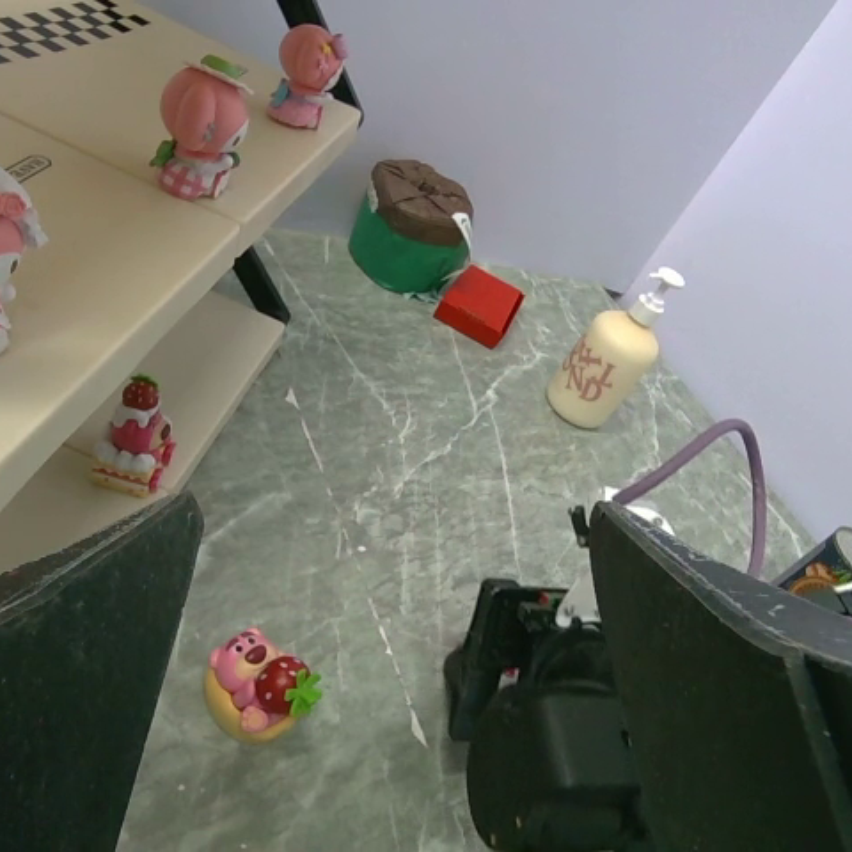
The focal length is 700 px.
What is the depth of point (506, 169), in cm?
88.5
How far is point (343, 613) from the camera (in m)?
0.486
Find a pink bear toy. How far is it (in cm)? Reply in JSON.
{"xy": [311, 54], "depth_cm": 41.5}
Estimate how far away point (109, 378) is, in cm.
24.8
